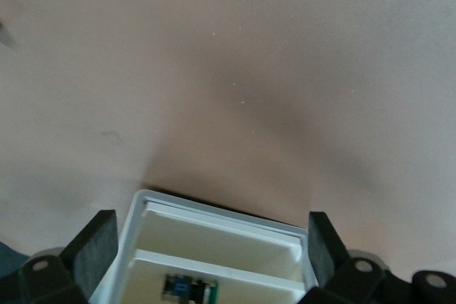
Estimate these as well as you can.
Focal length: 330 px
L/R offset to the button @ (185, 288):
Left: 55 mm
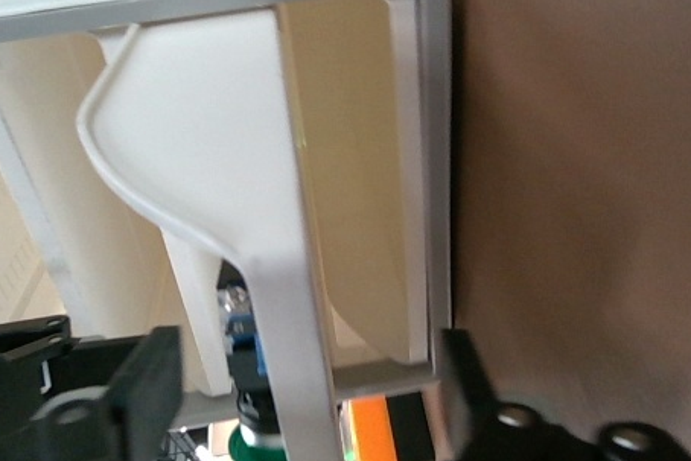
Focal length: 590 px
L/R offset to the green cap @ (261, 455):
Left: 21 mm
